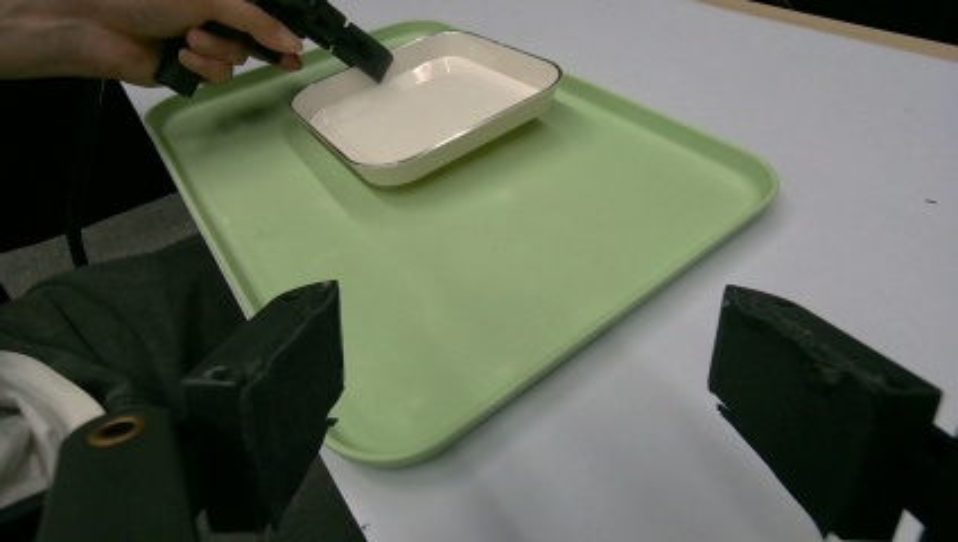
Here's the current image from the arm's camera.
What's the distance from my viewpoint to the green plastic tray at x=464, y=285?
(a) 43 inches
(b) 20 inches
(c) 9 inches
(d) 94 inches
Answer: c
